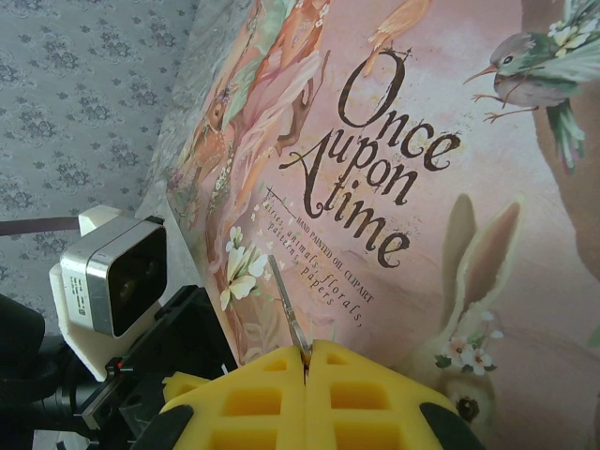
**Question:** What's the 3D distance the spot at <164, 59> to the spot at <290, 263>? Answer in a sentence.
**Answer:** The distance from the spot at <164, 59> to the spot at <290, 263> is 67.6 cm.

**Question:** Less than 5 cm between the lens and the spot at <503, 188>?
**Answer:** Nope.

**Question:** Which object has the greater depth, the spot at <124, 161> or the spot at <371, 379>? Answer in a sentence.
**Answer:** Comparing the spot at <124, 161> with the spot at <371, 379>, the object at greater depth is the spot at <124, 161>.

**Question:** Taking depth into account, what's the distance between the spot at <236, 302> and the spot at <371, 379>? Answer in a sentence.
**Answer:** The distance separating the spot at <236, 302> and the spot at <371, 379> is roughly 8.9 cm.

**Question:** Estimate how far from the lens the spot at <236, 302> is. Answer in a sentence.
**Answer:** From where the picture was taken, the spot at <236, 302> is about 15.1 cm away.

**Question:** Please estimate how far the spot at <226, 303> lies from the spot at <124, 161>. Answer in a sentence.
**Answer:** A straight line from the spot at <226, 303> to the spot at <124, 161> would be 58.3 cm long.

